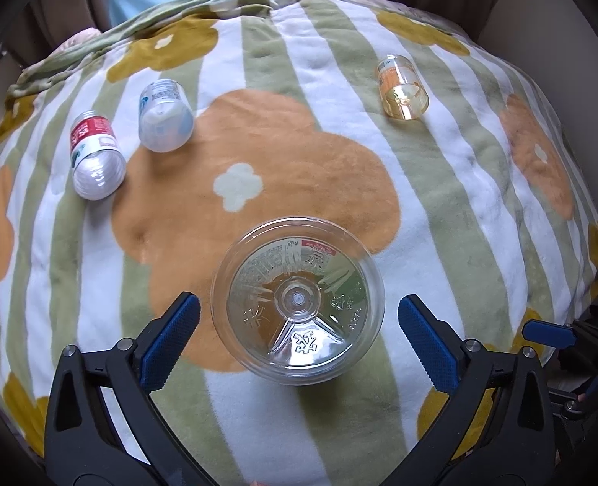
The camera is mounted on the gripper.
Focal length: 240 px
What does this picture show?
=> A gripper with blue pads is held over a striped, flowered blanket with a round clear plastic container and three small bottles or jars lying on it.
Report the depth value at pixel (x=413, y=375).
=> Looks like 0.152 m.
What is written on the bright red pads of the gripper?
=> The gripper's pads are blue, not red, and no writing can be seen on them.
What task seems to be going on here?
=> Picking up a clear plastic container
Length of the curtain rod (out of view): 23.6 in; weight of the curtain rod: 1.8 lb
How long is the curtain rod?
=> The curtain rod is 23.6 in long.
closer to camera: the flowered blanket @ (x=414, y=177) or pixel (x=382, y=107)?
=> It looks like the flowered blanket @ (x=414, y=177) is nearer.
